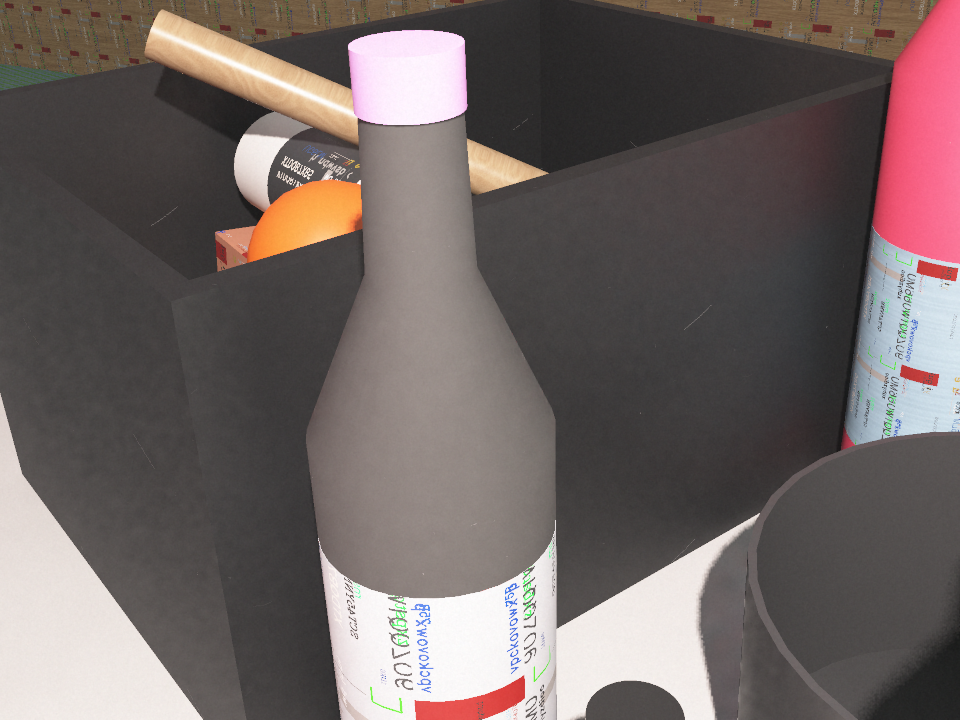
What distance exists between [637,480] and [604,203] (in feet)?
0.477

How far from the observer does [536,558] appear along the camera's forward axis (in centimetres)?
34.4

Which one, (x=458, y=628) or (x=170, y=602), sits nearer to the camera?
(x=458, y=628)

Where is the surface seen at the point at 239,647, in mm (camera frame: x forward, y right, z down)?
(420, -89, 106)

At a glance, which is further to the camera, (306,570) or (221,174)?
(221,174)

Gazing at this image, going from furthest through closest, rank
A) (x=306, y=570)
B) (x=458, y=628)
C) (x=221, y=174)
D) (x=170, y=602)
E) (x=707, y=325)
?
1. (x=221, y=174)
2. (x=707, y=325)
3. (x=170, y=602)
4. (x=306, y=570)
5. (x=458, y=628)

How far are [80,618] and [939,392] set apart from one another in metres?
0.428

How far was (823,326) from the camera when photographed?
22.93 inches

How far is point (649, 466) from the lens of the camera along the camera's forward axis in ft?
1.755

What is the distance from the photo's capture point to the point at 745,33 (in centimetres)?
63.9

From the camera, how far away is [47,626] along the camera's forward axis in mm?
551

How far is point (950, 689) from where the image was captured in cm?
48.9

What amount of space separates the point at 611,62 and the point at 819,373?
9.92 inches

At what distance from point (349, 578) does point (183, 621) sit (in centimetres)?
15.7

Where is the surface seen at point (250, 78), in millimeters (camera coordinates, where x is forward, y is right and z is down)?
(552, -111, -136)

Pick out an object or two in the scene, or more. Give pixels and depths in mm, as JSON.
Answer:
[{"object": "bottle", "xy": [431, 430], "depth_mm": 313}]

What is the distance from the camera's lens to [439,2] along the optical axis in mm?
3625

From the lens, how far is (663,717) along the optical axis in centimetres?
34.5
